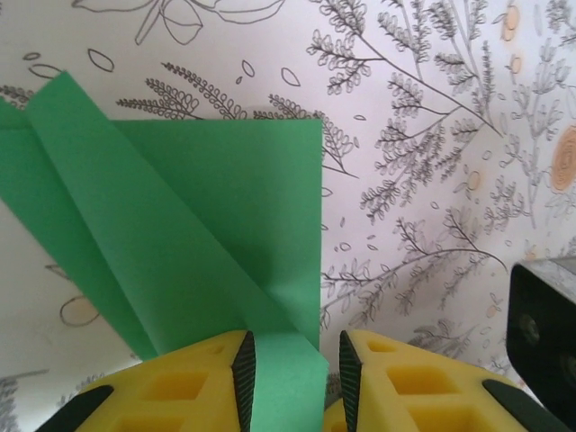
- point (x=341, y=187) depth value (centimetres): 11.9
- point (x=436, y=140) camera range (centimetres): 14.0
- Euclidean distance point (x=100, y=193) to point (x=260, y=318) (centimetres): 5.4
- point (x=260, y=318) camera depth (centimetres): 10.1
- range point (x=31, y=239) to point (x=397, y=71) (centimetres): 11.7
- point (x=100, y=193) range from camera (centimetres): 7.8
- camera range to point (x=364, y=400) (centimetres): 6.5
